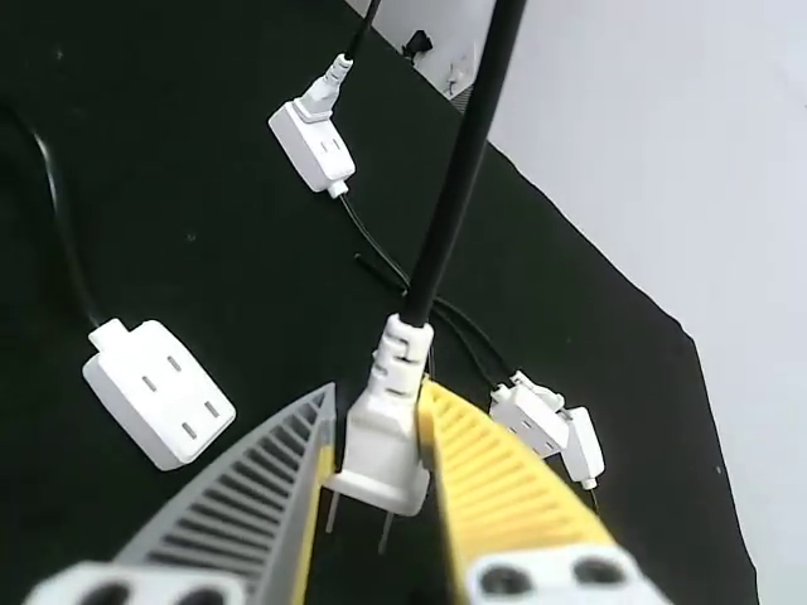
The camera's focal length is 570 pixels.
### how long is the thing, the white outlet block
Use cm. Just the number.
5.9

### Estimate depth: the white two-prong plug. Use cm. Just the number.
11.9

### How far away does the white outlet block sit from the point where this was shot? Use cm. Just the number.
20.8

